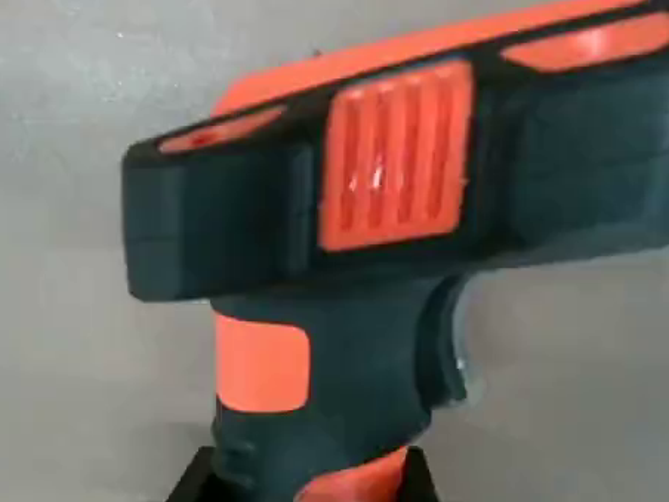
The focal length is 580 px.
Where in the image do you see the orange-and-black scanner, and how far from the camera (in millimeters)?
(378, 193), 99 millimeters

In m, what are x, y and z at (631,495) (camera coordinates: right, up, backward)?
(0.088, -0.073, -0.164)

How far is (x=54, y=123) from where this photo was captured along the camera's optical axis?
0.490 feet

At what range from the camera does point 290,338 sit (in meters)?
0.116

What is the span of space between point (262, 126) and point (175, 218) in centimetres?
2.1

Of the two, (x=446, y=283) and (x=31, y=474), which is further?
(x=31, y=474)

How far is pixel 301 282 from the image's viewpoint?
10.5cm

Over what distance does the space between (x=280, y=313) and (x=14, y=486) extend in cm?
12.0

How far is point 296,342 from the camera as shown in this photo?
11.6 centimetres

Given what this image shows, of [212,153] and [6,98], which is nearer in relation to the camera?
[212,153]

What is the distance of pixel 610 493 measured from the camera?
16.4 centimetres

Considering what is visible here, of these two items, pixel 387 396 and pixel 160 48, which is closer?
pixel 387 396

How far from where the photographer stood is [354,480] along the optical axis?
0.122 meters

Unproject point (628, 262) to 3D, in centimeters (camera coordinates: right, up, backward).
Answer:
(7.8, -0.3, -15.1)

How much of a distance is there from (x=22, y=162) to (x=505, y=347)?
0.138 m

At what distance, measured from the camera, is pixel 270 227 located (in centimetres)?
10.1

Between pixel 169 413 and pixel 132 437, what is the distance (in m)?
0.014

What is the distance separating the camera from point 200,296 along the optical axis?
10.6 centimetres
